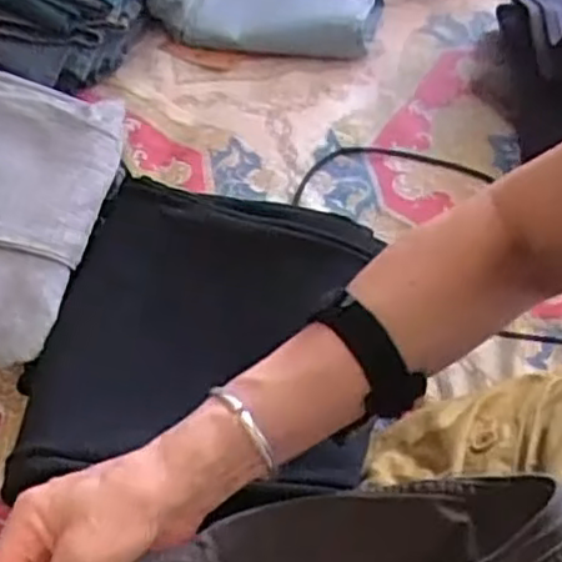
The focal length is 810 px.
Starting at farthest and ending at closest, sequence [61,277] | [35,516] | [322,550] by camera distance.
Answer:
[61,277] > [322,550] > [35,516]

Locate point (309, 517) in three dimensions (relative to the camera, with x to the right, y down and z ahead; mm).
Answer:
(16, 139, 488)

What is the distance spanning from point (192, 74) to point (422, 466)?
0.47 meters

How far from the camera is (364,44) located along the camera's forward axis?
0.82 meters

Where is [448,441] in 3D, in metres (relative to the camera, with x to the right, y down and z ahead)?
(0.110, 0.104, 0.543)

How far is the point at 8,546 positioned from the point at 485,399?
0.32 metres

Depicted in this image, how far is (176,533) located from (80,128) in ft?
1.18

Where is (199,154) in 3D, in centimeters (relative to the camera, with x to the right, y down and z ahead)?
(-7.9, -12.3, 77.0)

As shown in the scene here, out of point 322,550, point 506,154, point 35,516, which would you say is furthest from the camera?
point 506,154

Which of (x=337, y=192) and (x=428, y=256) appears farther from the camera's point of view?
(x=337, y=192)

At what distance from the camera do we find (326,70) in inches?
31.98

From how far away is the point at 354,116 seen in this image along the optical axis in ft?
2.59

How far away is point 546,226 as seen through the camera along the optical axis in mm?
403

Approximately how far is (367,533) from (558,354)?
0.26 meters

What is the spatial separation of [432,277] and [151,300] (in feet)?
0.88

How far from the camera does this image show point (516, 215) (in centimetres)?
40.4

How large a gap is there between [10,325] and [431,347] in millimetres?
320

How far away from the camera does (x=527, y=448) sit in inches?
20.70

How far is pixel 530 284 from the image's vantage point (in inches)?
16.82

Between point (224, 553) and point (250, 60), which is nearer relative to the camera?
point (224, 553)

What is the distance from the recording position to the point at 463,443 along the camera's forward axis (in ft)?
1.77

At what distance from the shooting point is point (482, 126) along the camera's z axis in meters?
0.75
